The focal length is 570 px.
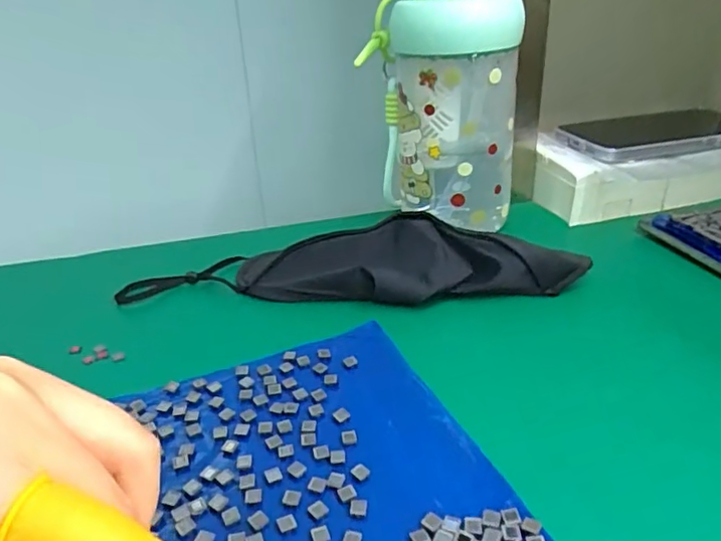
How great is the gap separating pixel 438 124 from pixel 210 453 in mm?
273

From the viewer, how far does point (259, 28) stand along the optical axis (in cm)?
49.0

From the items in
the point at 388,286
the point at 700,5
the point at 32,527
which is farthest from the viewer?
the point at 700,5

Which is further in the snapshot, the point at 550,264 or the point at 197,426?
the point at 550,264

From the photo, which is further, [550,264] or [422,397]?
[550,264]

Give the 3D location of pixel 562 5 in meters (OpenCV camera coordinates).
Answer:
(0.162, -0.212, 0.459)

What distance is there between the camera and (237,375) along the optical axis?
28.5 cm

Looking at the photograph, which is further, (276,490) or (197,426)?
(197,426)

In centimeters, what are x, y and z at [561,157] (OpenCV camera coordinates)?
(15.4, -8.7, 44.1)

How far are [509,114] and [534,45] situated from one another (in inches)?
2.20

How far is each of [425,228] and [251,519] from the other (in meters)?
0.21

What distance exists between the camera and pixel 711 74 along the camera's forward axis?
51.2 cm

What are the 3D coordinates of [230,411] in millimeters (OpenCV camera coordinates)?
(-60, 65, 262)

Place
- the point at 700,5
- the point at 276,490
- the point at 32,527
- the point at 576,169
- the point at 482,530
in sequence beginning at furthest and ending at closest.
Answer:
the point at 700,5 → the point at 576,169 → the point at 276,490 → the point at 482,530 → the point at 32,527

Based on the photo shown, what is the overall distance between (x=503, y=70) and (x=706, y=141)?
18.6 centimetres

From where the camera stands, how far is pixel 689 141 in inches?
16.91

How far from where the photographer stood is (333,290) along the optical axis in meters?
0.34

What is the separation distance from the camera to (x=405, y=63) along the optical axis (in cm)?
37.3

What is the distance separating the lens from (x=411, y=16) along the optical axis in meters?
0.36

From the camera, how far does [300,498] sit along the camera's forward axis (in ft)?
0.71

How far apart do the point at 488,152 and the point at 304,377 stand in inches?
7.92

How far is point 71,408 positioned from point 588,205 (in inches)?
15.00

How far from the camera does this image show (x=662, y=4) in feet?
1.58
